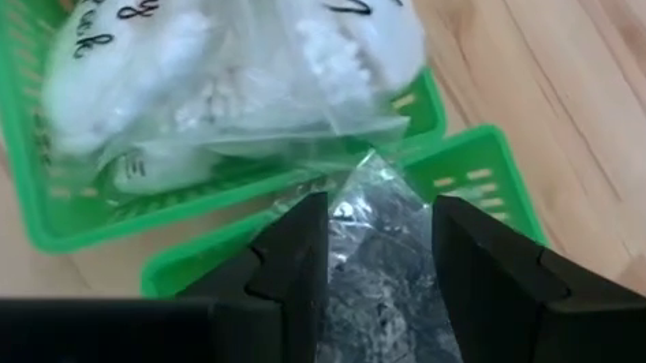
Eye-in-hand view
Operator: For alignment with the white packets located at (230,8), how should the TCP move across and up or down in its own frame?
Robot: left: 0.043 metres and up: 0.044 metres
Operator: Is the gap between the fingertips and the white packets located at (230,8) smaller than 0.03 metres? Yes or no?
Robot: no
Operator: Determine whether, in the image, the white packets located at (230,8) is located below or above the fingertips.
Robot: above
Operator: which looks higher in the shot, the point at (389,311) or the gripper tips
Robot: the gripper tips
